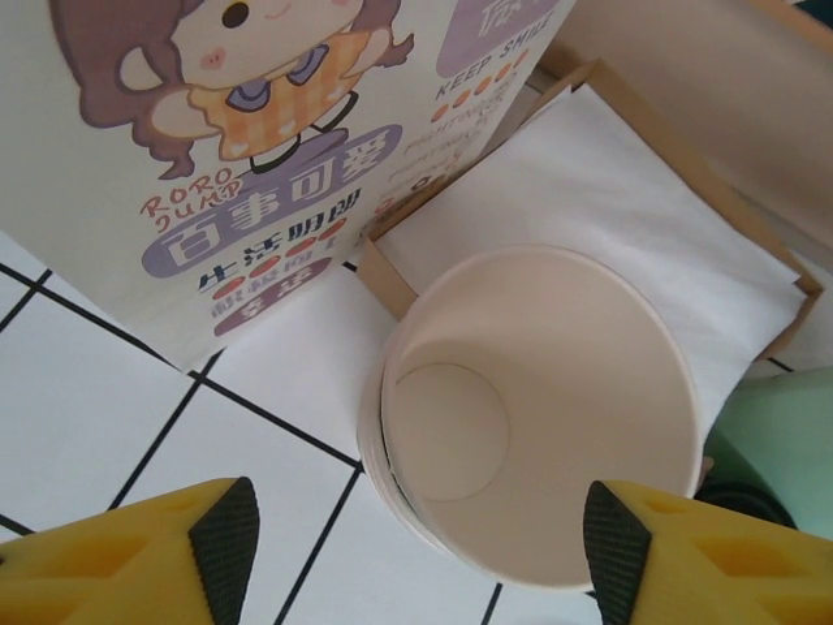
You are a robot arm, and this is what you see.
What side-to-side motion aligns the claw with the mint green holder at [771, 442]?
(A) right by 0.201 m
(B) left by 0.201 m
(A)
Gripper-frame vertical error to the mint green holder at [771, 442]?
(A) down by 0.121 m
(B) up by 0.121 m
(A)
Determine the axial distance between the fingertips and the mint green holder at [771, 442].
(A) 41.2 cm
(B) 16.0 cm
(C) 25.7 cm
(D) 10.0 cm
(B)
